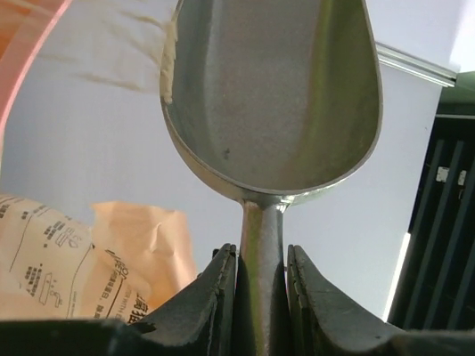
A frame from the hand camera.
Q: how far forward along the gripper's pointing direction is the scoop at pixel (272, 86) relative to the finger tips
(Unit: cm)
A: 6.4 centimeters from the fingertips.
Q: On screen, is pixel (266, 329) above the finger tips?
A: Nope.
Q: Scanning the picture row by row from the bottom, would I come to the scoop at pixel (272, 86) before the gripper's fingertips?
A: Nope.
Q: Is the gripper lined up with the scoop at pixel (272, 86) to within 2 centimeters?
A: nope
